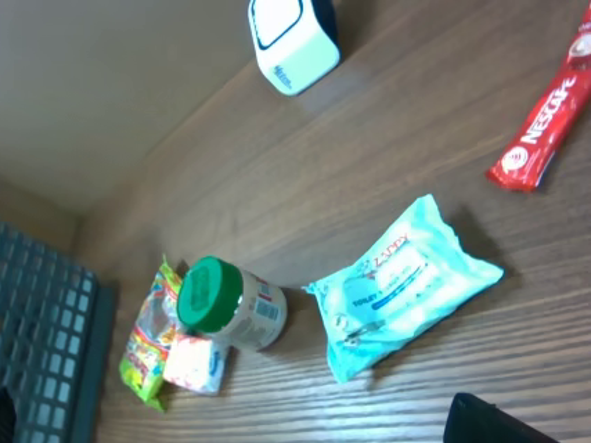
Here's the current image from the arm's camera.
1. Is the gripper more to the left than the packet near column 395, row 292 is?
Yes
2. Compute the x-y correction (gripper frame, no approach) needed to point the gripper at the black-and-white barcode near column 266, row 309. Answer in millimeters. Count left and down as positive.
(-30, 137)
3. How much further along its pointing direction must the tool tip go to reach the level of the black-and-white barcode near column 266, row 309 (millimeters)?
258
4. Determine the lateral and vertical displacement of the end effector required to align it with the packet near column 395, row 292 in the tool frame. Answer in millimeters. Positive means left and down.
(-112, 85)
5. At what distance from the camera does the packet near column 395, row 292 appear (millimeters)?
308
